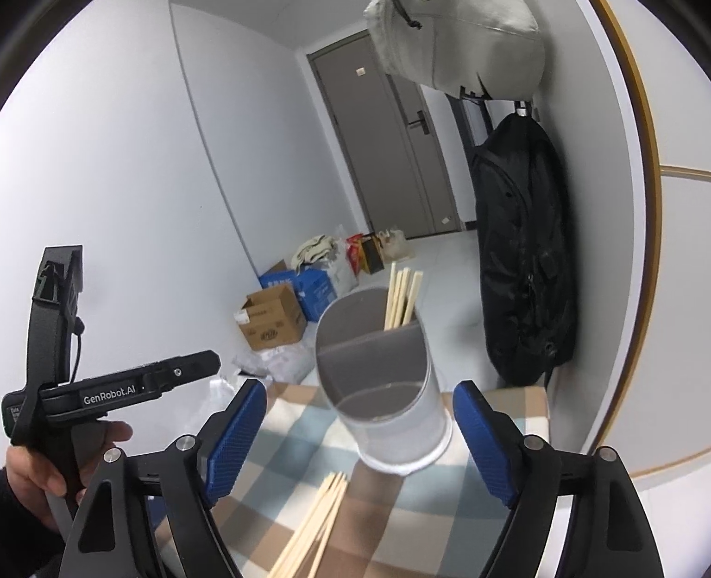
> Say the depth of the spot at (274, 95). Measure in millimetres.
1705 mm
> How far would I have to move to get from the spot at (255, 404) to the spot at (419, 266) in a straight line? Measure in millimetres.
1839 mm
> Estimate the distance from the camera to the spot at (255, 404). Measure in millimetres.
102 mm
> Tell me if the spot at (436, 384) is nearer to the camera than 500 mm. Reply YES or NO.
YES
